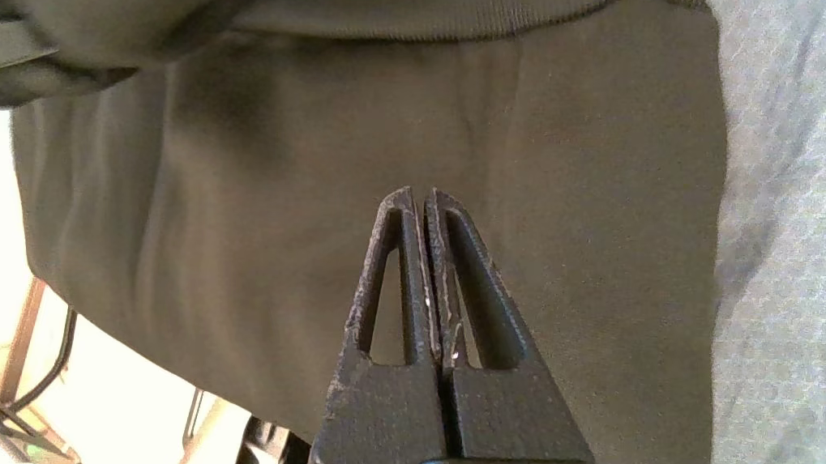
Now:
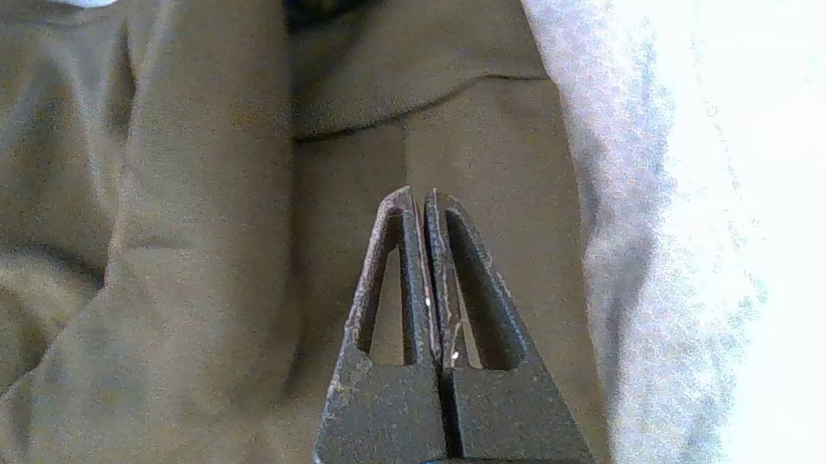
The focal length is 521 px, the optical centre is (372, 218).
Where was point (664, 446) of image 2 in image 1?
[739, 460]
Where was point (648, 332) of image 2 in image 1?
[746, 330]
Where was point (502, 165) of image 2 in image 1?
[640, 96]
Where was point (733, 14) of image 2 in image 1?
out of view
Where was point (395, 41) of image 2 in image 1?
out of view
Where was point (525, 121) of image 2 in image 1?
[679, 49]
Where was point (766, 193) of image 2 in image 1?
out of view
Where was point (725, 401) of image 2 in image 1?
out of view
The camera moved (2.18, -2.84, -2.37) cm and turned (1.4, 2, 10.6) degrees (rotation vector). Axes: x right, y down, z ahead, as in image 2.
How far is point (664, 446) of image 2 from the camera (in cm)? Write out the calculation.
In image 1: (739, 460)
Lens distortion: too large to triangulate
Estimated depth ≈ 22.1 cm
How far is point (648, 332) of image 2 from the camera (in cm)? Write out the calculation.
In image 1: (746, 330)
Lens distortion: small
With the camera's turn undone = (746, 330) rotated by (-1.4, -2, -10.6) degrees = (735, 273)
Shift in x = 735 - 648 = 87 px
Pixels from centre = 735 - 372 = 363 px
Depth = (focal length · move right - pixels from centre · move ahead) / shift = (521 · 2.18 - 363 · (-2.37)) / 87 = (1135.78 - (-860.31)) / 87 = 1996.09 / 87 = 22.9 cm
